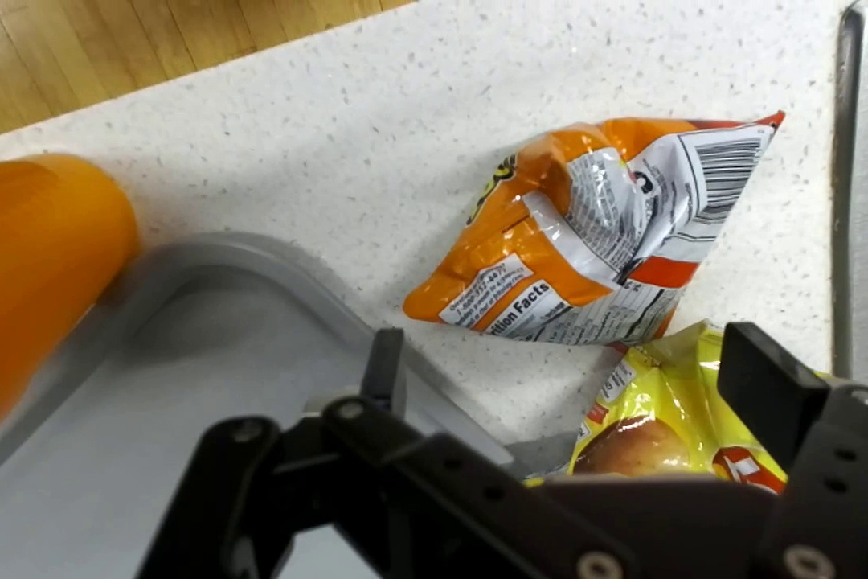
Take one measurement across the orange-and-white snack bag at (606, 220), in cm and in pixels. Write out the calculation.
Real span ≈ 8.7 cm
Edge pixels: (502, 162), (695, 270)
Span in the image = √((695 − 502)² + (270 − 162)²) = 221 px
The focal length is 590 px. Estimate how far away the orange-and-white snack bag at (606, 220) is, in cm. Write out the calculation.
Depth = focal length × real span ÷ span in the image = 590 × 8.7 ÷ 221 = 23.2 cm
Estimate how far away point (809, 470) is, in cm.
8.6
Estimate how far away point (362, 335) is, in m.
0.26
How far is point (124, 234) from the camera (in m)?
0.24
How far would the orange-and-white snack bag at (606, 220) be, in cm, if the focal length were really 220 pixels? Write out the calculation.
Depth = focal length × real span ÷ span in the image = 220 × 8.7 ÷ 221 = 8.7 cm
